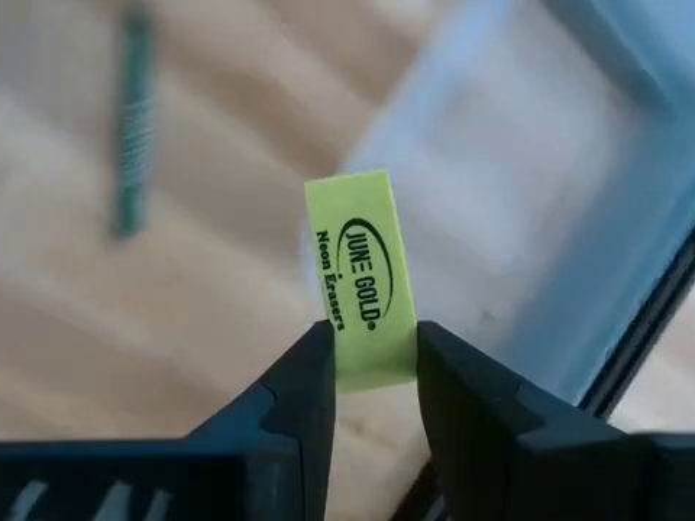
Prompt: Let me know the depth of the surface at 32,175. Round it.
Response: About 7 inches

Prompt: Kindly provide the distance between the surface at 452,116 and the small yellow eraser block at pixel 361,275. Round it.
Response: About 6 inches

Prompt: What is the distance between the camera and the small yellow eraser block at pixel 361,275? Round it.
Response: About 4 inches

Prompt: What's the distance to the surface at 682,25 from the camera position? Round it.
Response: About 9 inches

